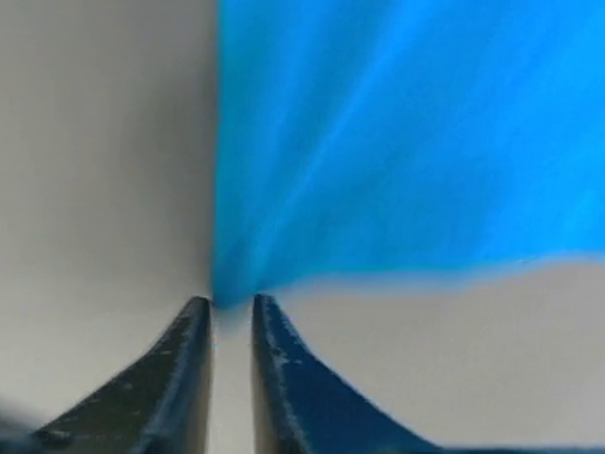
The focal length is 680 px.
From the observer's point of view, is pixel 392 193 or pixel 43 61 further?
pixel 392 193

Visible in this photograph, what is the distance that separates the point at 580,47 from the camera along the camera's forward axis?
0.143 m

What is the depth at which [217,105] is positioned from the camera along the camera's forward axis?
0.417 feet

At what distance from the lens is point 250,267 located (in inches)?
6.14

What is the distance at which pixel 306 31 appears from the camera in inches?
4.75

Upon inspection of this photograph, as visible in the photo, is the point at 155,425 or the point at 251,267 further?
the point at 251,267

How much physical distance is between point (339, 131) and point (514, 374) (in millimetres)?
126

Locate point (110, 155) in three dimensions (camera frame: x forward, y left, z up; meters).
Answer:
(0.127, 0.037, 0.014)

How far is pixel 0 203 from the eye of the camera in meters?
0.126

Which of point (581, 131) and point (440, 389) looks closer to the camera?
point (581, 131)

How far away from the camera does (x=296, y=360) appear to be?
10.3 cm

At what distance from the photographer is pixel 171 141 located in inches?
5.08

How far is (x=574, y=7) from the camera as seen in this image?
0.446 feet

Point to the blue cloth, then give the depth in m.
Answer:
(471,19), 0.130 m

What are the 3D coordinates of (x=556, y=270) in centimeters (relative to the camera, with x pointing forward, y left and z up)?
(19.4, -7.0, -1.2)

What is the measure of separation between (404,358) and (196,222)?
87 mm

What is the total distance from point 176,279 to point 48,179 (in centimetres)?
4.0

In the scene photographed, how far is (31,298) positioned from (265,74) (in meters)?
0.071
